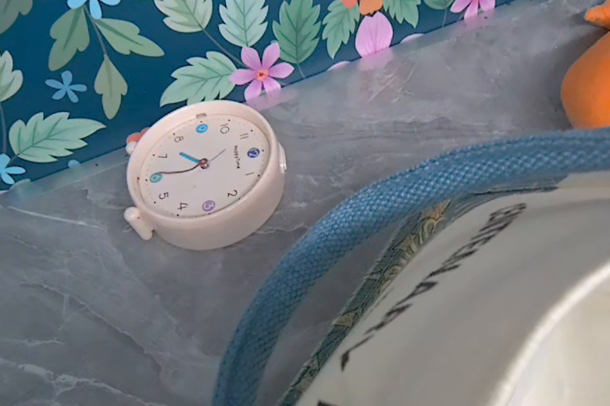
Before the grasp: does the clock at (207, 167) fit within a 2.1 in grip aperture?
no
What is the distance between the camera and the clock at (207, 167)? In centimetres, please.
It's about 43.4 cm away.
